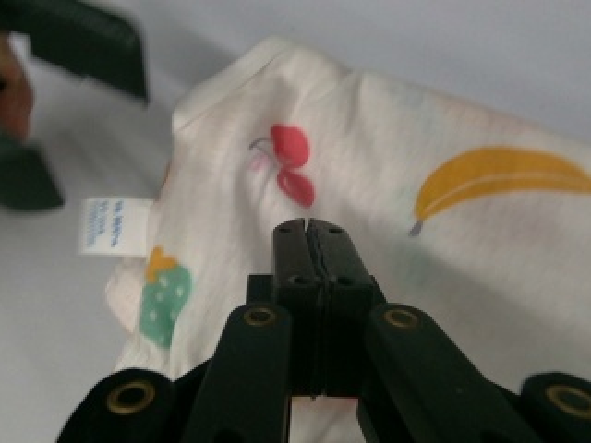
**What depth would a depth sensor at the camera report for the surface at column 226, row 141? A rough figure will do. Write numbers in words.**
five inches

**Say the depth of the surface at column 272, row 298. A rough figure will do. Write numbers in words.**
three inches

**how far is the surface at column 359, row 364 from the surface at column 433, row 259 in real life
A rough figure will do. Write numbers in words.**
two inches

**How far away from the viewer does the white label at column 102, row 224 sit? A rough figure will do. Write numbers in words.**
five inches

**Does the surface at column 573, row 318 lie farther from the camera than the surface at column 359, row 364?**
yes

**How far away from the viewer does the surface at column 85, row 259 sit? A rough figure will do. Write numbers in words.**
seven inches

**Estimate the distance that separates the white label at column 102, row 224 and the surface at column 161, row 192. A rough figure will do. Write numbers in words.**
one inch

